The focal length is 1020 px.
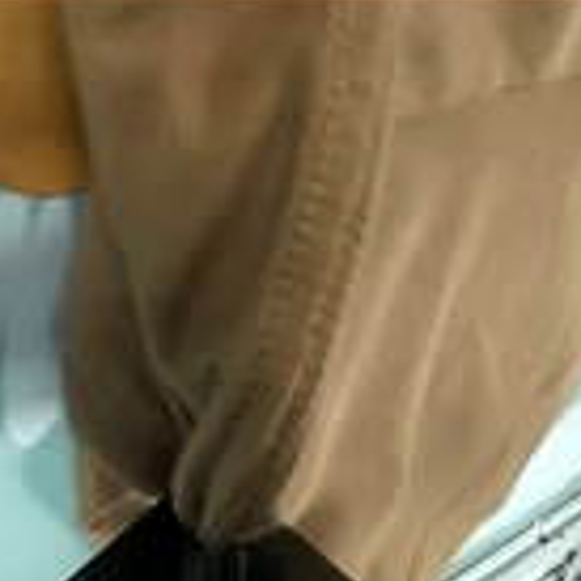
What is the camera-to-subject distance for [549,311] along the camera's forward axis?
25.4cm

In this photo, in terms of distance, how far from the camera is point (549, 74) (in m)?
0.208

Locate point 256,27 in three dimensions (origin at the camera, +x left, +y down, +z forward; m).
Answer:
(0.005, -0.035, 0.139)

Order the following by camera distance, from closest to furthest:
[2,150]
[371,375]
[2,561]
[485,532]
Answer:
1. [2,150]
2. [2,561]
3. [371,375]
4. [485,532]

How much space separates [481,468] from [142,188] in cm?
16.5

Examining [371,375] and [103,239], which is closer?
[103,239]

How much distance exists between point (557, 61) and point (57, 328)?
112 millimetres

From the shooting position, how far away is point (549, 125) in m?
0.219

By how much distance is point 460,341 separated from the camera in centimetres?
23.6

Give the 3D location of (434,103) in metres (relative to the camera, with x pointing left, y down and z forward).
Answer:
(-0.026, -0.033, 0.188)

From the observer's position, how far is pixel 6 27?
12.8 centimetres

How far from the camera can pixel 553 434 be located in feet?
1.074

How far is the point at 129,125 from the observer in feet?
0.450

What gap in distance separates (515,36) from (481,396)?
95mm

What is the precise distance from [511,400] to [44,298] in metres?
0.149

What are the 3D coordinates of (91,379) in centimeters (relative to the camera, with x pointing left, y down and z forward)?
(3.0, 1.4, 15.4)

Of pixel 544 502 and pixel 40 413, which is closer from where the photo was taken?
pixel 40 413

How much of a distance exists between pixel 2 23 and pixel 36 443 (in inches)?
2.74

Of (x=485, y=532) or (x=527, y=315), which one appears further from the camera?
(x=485, y=532)

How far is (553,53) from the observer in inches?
7.96

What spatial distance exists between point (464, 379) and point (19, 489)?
0.385 ft

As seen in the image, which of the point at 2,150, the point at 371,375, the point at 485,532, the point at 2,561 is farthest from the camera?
the point at 485,532

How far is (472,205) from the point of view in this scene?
21.2cm
